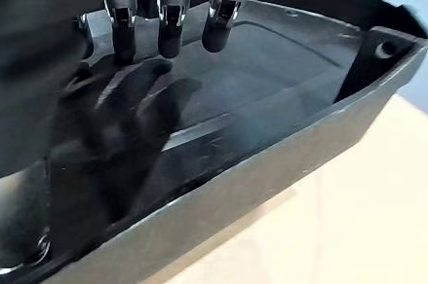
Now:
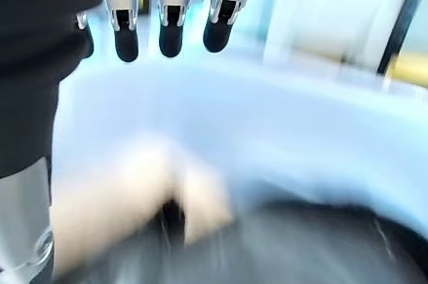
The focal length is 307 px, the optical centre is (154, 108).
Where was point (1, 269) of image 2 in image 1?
on the gripper
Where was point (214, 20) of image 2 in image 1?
on the gripper
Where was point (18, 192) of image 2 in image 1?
on the gripper
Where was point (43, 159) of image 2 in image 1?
on the gripper
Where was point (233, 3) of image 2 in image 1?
on the gripper
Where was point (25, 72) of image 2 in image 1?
on the gripper
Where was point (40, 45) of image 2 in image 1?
on the gripper
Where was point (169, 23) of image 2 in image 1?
on the gripper
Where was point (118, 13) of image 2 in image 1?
on the gripper
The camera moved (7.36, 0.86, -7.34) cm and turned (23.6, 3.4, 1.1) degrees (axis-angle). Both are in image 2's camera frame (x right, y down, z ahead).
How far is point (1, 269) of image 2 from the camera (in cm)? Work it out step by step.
Same point in image 1: it moves with the camera, so can't triangulate
Depth by eye ≈ 8.8 cm
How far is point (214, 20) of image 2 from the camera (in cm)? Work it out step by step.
Same point in image 1: it moves with the camera, so can't triangulate
Depth by eye ≈ 16.6 cm
